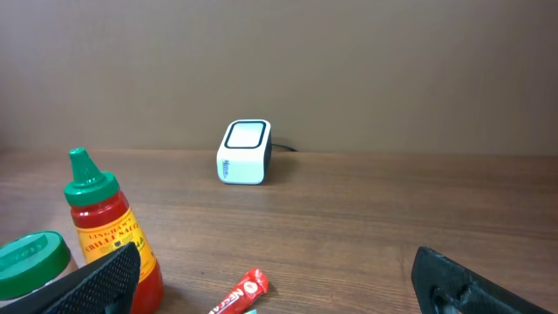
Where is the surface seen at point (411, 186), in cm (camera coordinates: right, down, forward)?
(23.1, 5.2, 48.3)

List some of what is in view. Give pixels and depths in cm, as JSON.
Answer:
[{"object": "white scanner", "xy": [244, 153], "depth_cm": 51.3}]

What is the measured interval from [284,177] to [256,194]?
0.072 metres

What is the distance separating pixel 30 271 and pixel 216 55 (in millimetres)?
478

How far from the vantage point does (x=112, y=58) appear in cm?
64.6

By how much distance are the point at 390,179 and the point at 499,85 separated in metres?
0.267

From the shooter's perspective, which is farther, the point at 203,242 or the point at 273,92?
the point at 273,92

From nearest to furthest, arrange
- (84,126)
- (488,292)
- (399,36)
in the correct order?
(488,292) < (399,36) < (84,126)

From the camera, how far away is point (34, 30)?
2.154 ft

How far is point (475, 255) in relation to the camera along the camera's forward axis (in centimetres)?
33.3

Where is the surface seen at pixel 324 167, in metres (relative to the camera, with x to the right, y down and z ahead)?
(0.097, 0.024, 0.566)

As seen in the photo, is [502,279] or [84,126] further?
[84,126]

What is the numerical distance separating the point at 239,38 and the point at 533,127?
0.594 m

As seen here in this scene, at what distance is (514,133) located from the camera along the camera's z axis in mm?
543

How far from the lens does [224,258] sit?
358 millimetres

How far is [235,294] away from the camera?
0.947ft

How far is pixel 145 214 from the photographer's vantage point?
462 mm

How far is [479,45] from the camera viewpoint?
495 millimetres
